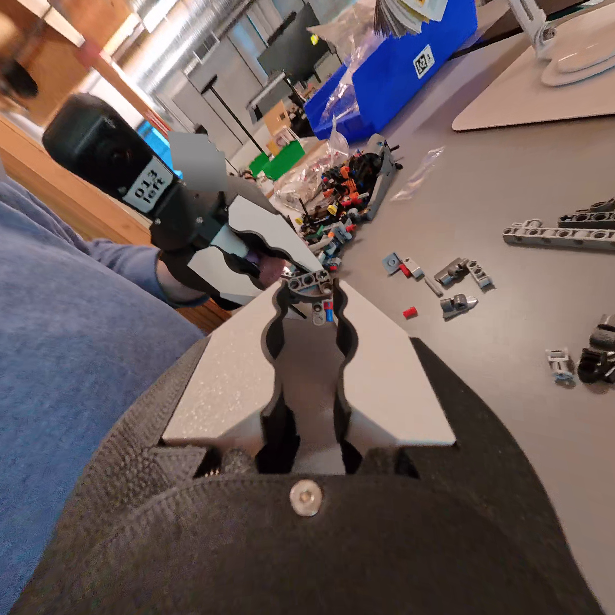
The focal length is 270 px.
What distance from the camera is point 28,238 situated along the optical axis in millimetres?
227

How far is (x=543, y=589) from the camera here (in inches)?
1.55

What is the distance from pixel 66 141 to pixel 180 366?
15.9 centimetres

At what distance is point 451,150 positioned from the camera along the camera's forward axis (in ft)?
1.03

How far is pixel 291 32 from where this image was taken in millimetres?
4997

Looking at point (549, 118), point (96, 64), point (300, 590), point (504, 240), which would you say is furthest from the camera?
point (96, 64)

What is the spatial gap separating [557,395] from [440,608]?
0.449ft

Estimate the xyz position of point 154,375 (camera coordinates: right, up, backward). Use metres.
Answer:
(-0.119, -0.053, -0.215)

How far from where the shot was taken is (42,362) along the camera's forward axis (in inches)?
6.17

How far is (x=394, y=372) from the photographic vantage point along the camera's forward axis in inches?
3.16

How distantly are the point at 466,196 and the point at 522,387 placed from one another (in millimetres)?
188

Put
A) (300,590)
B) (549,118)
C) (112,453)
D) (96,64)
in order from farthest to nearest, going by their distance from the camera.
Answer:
(96,64) → (549,118) → (112,453) → (300,590)

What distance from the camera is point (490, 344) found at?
0.535ft

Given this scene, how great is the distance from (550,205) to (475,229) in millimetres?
47

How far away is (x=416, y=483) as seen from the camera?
51mm

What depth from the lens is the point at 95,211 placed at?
602 millimetres

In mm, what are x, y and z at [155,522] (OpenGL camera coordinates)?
(-26, -36, -46)

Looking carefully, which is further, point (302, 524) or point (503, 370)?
point (503, 370)

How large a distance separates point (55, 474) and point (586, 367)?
0.26 meters

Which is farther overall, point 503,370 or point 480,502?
point 503,370

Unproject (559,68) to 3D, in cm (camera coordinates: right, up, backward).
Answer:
(24.1, 22.8, -25.9)

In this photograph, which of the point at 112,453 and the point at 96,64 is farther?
the point at 96,64

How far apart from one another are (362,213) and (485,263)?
17.4 cm
